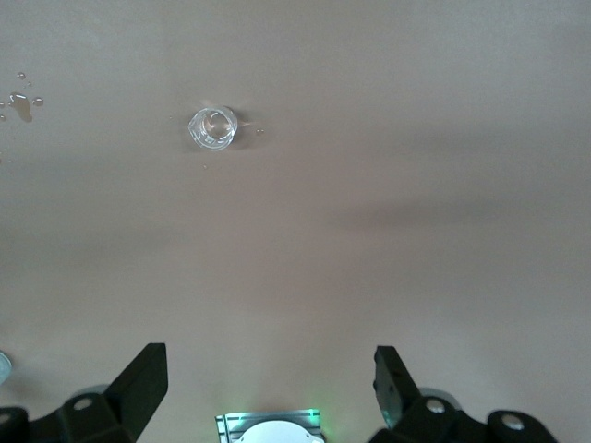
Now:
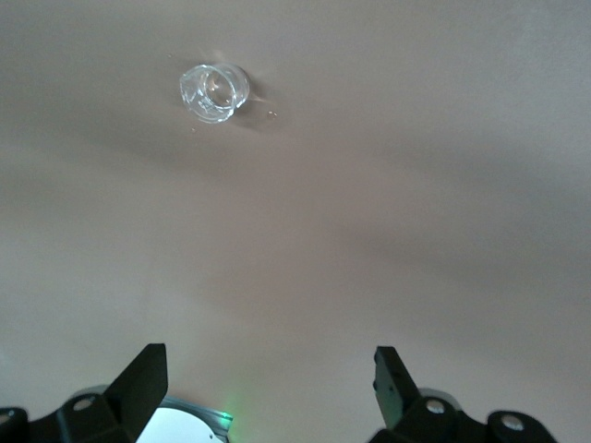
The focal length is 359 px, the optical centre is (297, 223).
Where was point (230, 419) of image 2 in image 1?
[318, 414]
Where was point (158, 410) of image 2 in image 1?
[255, 426]
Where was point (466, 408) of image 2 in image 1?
[512, 318]
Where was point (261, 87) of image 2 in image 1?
[245, 114]
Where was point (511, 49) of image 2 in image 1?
[412, 18]
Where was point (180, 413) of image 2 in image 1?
[274, 422]
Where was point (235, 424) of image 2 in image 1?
[323, 417]
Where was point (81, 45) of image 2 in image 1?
[103, 135]
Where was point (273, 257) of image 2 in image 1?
[301, 246]
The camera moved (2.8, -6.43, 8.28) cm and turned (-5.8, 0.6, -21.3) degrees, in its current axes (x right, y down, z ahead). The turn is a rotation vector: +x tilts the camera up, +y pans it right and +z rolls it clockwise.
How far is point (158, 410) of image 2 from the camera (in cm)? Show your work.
In image 1: (255, 426)
Lens distortion: small
With the camera's turn undone = (255, 426) rotated by (5.8, -0.6, 21.3) degrees = (192, 354)
Parallax in y = 354 - 410 = -56 px
Pixels from centre = 354 - 223 = 131 px
Depth = (focal length * move down - pixels from centre * move ahead) / parallax = (359 * (-6.43) - 131 * 8.28) / (-56) = (-2308.37 - 1084.68) / (-56) = -3393.05 / (-56) = 60.6 cm
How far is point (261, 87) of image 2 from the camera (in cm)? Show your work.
In image 1: (245, 114)
Lens distortion: small
With the camera's turn undone = (245, 114) rotated by (5.8, -0.6, 21.3) degrees = (291, 61)
Parallax in x = 291 - 261 = 30 px
Pixels from centre = 291 - 297 = -6 px
Depth = (focal length * move right - pixels from centre * move ahead) / parallax = (359 * 2.8 - (-6) * 8.28) / 30 = (1005.2 - (-49.68)) / 30 = 1054.88 / 30 = 35.2 cm
